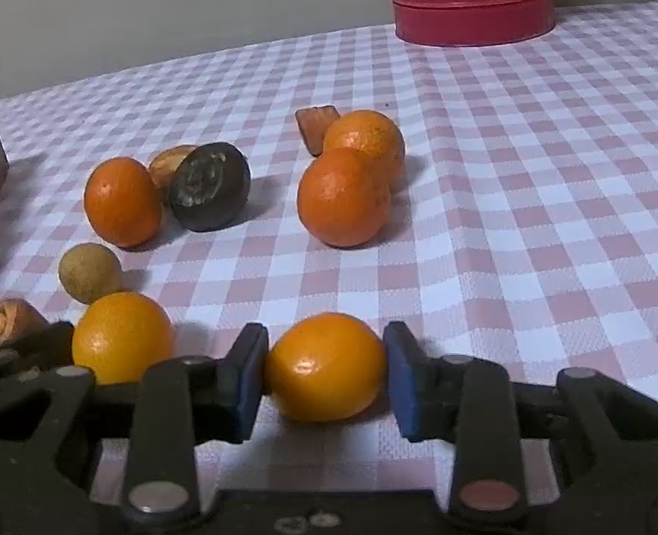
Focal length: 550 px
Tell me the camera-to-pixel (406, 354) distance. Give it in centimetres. 11.6 cm
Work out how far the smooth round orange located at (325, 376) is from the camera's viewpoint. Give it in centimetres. 12.7 cm
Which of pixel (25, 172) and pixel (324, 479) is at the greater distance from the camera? pixel (25, 172)
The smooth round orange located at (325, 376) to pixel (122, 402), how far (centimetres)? 5.0 cm
